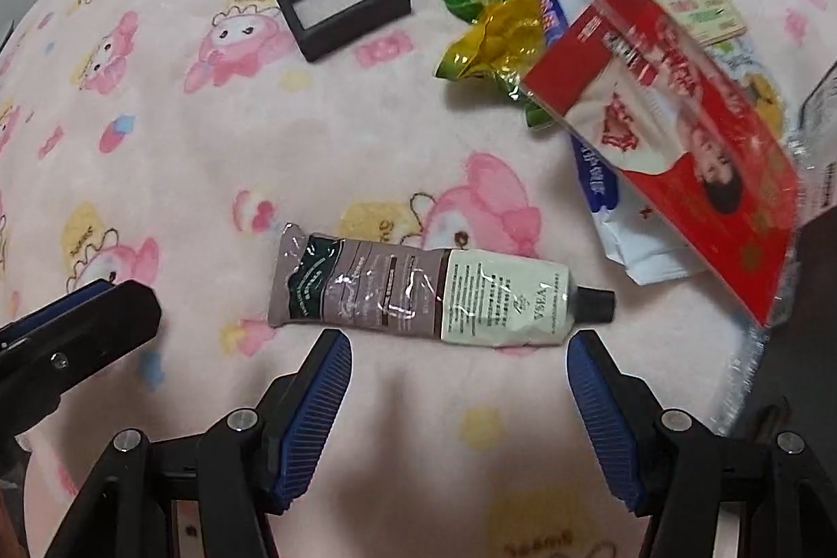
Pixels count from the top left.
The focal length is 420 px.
A scanner reads this picture one horizontal line at a time, beginning with the bottom line. Which of the red packet @ x=670, y=114 or the squeezed cream tube @ x=437, y=296 does it reach first?
=> the squeezed cream tube
A card covers exactly one half of the image, left or right. Which half must it be if the red packet @ x=670, y=114 is hidden?
=> right
If this photo were flipped top-to-bottom, would the red packet @ x=670, y=114 be to the right or left of the squeezed cream tube @ x=437, y=296?
=> right
After mirroring the image top-to-bottom, which would appear higher, the squeezed cream tube @ x=437, y=296 or the red packet @ x=670, y=114?
=> the squeezed cream tube
